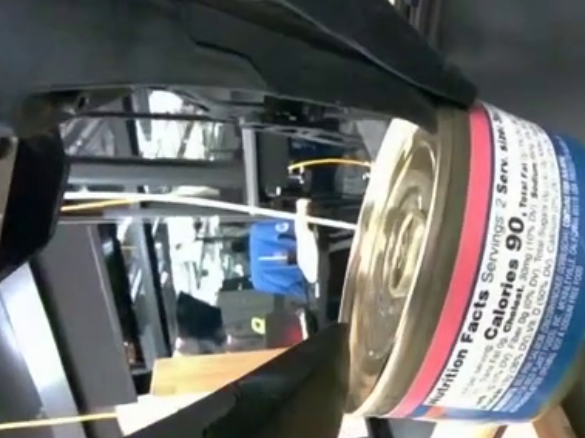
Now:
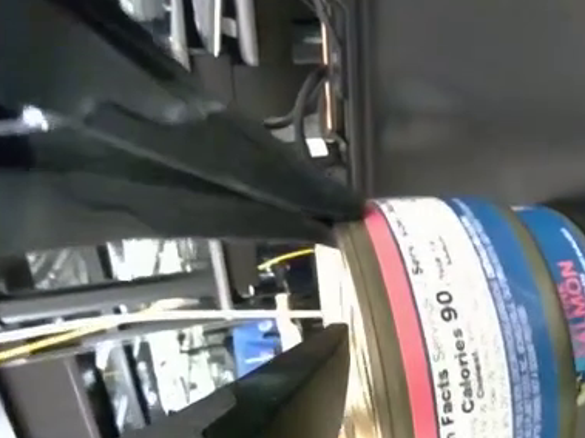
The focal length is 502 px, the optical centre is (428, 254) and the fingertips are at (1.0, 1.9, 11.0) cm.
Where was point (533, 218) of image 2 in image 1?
out of view
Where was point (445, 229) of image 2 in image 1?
[541, 158]
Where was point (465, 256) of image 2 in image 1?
[550, 194]
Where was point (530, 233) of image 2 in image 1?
out of view
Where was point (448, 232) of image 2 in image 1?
[543, 163]
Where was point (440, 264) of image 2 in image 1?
[525, 192]
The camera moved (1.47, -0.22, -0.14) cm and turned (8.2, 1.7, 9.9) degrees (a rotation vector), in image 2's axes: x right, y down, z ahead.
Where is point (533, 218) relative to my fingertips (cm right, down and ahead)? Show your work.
Match in image 1: out of view, so can't triangulate
Estimated depth ≈ 15.6 cm
Right of the camera = (x - centre x) · depth / focal length = (533 - 428) · 15.6 / 502 = 3.3 cm
Down from the camera = (y - centre y) · depth / focal length = (218 - 254) · 15.6 / 502 = -1.1 cm
From the fingertips = (right, down, depth) - fingertips = (3.3, -1.1, 15.6) - (1.0, 1.9, 11.0) = (2.3, -3.0, 4.6) cm
Between the fingers? no
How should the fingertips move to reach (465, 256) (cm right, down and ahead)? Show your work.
Match in image 1: (550, 194)
Lens distortion: small
Without the rotation = (550, 194) rotated by (-8.2, -1.7, -9.9) degrees = (528, 247)
Disparity in x = 528 - 465 = 63 px
Pixels from centre = 528 - 428 = 100 px
Depth = (focal length · move right - pixels from centre · move ahead) / disparity = (502 · 1.47 - 100 · (-0.14)) / 63 = (737.94 - (-14)) / 63 = 751.94 / 63 = 11.9 cm
Right of the camera = (x - centre x) · depth / focal length = (465 - 428) · 11.9 / 502 = 0.9 cm
Down from the camera = (y - centre y) · depth / focal length = (256 - 254) · 11.9 / 502 = 0.0 cm
From the fingertips = (right, down, depth) - fingertips = (0.9, 0.0, 11.9) - (1.0, 1.9, 11.0) = (-0.1, -1.9, 0.9) cm
Between the fingers? no
